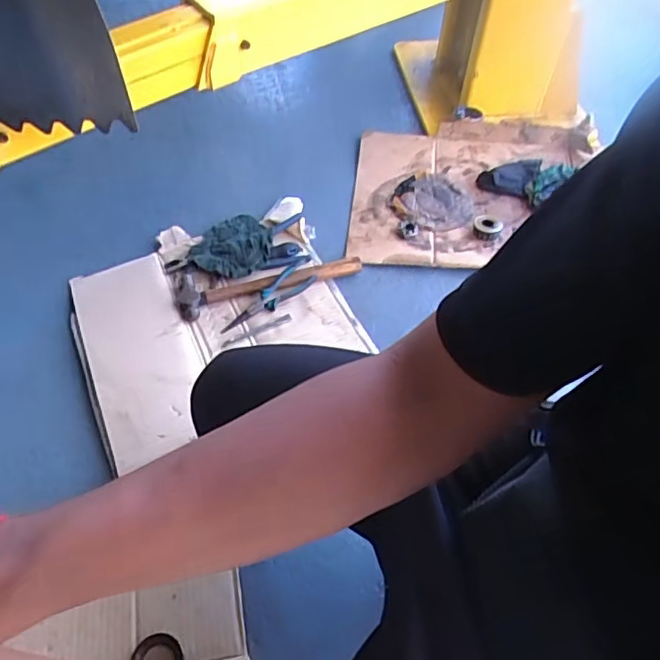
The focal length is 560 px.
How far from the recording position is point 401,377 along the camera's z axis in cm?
32.6

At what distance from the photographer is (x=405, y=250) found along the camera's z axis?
3.725 ft

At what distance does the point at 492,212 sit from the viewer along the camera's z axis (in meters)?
1.21

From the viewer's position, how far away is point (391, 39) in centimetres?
169.5

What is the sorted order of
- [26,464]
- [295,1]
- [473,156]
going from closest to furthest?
[295,1], [26,464], [473,156]

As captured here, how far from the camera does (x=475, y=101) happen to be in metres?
1.41

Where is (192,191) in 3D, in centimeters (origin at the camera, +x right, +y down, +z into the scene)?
(-39.8, -40.0, 161.8)

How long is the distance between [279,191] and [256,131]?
251mm

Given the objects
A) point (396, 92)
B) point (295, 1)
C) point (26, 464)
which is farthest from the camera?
point (396, 92)

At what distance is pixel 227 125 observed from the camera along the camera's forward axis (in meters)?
1.51

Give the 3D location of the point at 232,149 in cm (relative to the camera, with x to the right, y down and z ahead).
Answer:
(-27.9, -51.2, 158.9)

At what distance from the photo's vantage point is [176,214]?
1.65 metres

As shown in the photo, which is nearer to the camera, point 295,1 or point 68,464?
point 295,1

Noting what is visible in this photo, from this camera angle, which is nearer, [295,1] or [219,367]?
[219,367]

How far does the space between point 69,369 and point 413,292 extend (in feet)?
2.35

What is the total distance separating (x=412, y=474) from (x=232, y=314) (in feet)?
2.37

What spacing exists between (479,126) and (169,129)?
777 mm

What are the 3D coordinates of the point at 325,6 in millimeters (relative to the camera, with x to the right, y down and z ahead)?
(-7, -549, 946)

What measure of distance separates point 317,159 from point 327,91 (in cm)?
23.0

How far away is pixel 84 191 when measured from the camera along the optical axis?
1.45 meters

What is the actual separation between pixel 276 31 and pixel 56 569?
863mm

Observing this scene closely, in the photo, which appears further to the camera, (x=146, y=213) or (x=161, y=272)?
(x=146, y=213)

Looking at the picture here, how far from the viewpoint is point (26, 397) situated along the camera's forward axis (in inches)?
44.24
